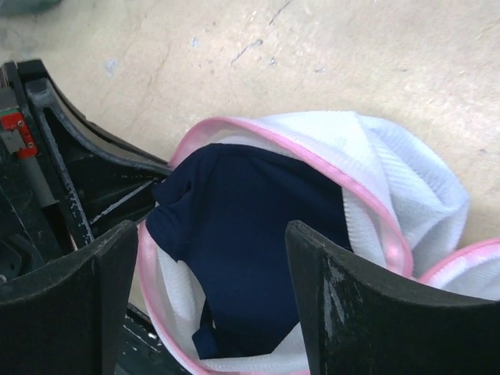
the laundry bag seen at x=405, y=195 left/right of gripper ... right
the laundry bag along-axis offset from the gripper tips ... 2 centimetres
